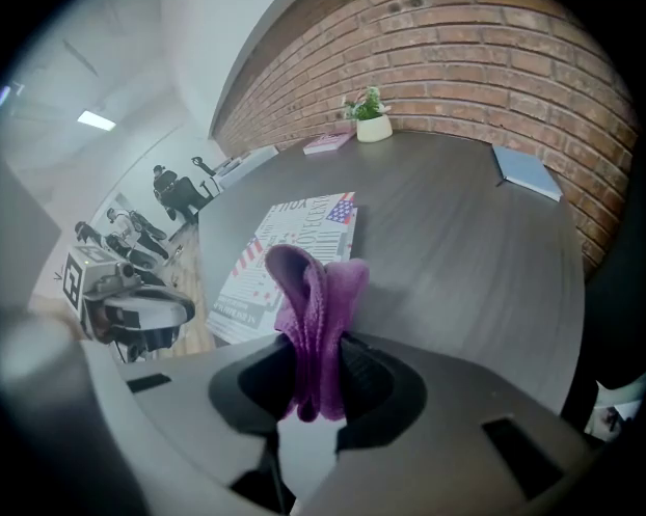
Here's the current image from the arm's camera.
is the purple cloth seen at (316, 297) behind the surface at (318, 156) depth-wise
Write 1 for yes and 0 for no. 0
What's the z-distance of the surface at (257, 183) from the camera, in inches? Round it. 22 inches
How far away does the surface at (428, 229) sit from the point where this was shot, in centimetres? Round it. 19 centimetres
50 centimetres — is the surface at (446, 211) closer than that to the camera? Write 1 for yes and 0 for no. 1
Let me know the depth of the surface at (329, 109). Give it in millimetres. 590 millimetres
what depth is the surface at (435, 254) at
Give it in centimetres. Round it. 17 centimetres
